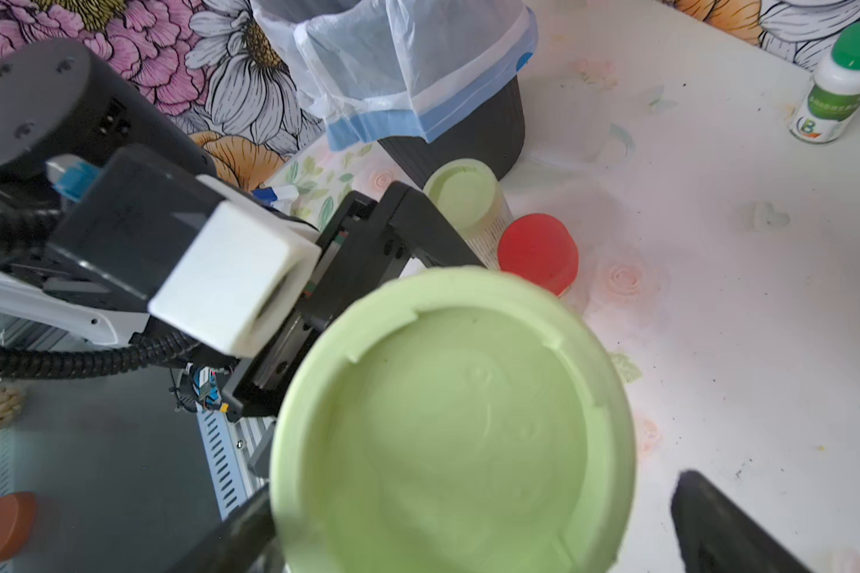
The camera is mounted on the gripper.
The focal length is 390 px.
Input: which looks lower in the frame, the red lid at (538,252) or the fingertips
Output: In the frame, the fingertips appear lower than the red lid at (538,252).
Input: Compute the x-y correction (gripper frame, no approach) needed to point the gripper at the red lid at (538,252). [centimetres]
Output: It's 4.4 centimetres right and 5.2 centimetres down.
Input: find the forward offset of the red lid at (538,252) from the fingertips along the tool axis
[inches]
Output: 9.6 inches in the pointing direction.
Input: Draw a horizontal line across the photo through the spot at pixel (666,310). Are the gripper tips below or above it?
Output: In the photo, the gripper tips are below the spot at pixel (666,310).
